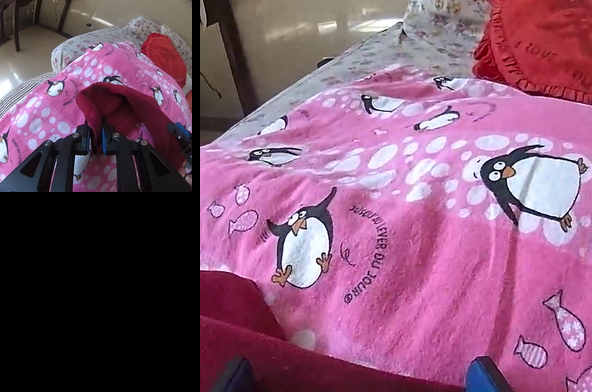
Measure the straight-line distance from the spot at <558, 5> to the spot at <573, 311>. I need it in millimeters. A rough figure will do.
496 mm
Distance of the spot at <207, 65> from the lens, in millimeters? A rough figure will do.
1475 mm
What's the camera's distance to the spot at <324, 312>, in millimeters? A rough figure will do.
142 mm
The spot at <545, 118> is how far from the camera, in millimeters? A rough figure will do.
198 mm
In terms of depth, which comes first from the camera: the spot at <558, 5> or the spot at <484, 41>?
the spot at <558, 5>
